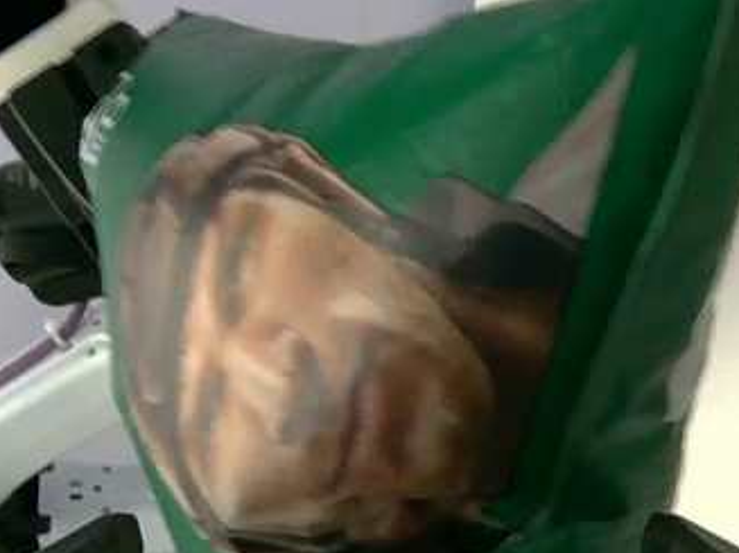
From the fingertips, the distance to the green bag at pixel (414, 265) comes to 4.8 centimeters.
